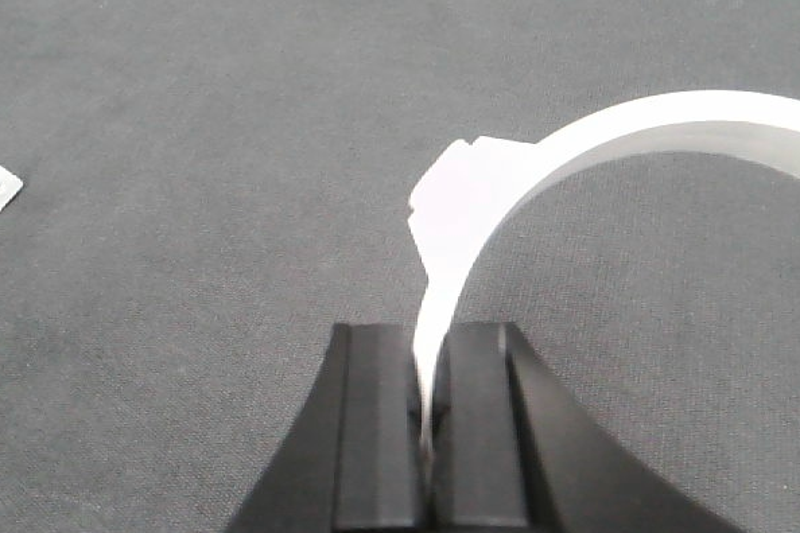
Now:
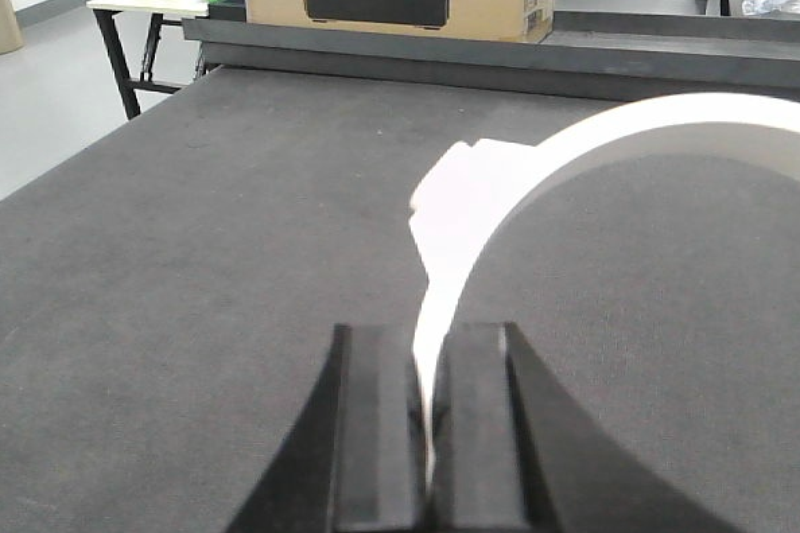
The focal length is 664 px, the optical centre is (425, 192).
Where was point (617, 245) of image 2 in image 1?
[633, 8]
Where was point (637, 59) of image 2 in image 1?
out of view
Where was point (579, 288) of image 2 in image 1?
[582, 72]
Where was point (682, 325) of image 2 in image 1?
hidden
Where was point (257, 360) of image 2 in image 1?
[160, 192]
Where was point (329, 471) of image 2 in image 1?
on the gripper
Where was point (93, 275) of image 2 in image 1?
out of view
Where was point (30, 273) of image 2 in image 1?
out of view
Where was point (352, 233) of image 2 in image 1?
[280, 9]
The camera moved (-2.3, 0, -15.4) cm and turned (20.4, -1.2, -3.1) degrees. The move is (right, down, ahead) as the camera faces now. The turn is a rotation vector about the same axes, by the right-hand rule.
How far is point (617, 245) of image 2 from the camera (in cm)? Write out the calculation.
In image 1: (633, 8)
Lens distortion: small
With the camera's turn undone = (633, 8) rotated by (-20.4, 1.2, 3.1) degrees = (645, 260)
Disparity in x = 645 - 617 = 28 px
Pixels from centre = 645 - 425 = 220 px
Depth = (focal length · move right - pixels from centre · move ahead) / disparity = (664 · (-2.3) - 220 · (-15.4)) / 28 = (-1527.2 - (-3388)) / 28 = 1860.8 / 28 = 66.5 cm
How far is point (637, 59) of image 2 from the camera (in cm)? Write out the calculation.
In image 1: out of view, so can't triangulate
Depth ≈ 91.6 cm
